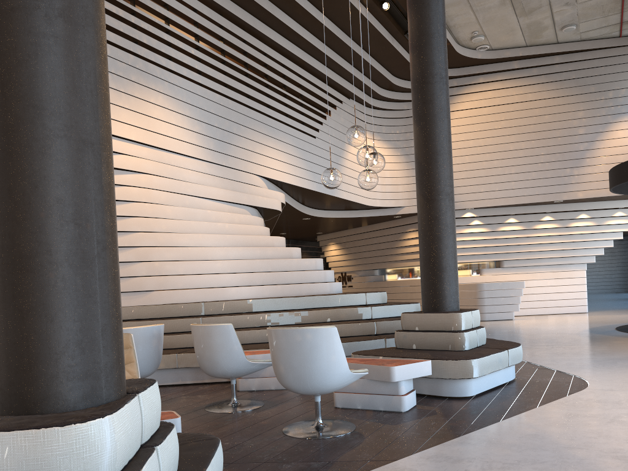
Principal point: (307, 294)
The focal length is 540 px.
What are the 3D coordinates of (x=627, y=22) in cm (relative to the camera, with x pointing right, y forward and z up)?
(661, 1116, 561)

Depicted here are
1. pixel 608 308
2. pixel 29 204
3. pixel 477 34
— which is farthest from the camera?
pixel 608 308

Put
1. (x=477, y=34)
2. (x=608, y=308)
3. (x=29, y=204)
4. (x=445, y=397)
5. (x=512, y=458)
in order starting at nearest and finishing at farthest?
(x=29, y=204) < (x=512, y=458) < (x=445, y=397) < (x=477, y=34) < (x=608, y=308)

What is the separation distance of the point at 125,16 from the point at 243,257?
3.22m

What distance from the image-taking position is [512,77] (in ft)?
40.8

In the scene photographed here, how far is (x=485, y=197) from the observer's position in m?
12.8

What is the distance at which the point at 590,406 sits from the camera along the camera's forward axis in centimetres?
411

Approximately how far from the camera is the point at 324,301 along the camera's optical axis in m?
7.19

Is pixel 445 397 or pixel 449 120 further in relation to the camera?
pixel 449 120

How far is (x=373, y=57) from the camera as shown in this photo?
11370mm

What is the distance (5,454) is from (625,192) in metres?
11.3

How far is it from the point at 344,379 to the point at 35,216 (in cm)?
255

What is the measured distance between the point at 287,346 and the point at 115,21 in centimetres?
488

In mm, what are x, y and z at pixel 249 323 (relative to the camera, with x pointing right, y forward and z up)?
(-723, 6693, -365)

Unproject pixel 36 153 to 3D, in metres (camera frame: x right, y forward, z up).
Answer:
(-0.75, 1.49, 0.39)

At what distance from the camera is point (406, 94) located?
1300cm

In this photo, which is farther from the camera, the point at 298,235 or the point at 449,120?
the point at 298,235

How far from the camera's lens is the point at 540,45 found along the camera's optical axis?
1204 centimetres

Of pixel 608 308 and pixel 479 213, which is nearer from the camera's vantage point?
pixel 479 213

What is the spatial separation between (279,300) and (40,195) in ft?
18.1

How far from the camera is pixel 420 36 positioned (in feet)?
17.6

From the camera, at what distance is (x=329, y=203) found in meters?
12.3

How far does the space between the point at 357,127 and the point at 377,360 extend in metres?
1.93
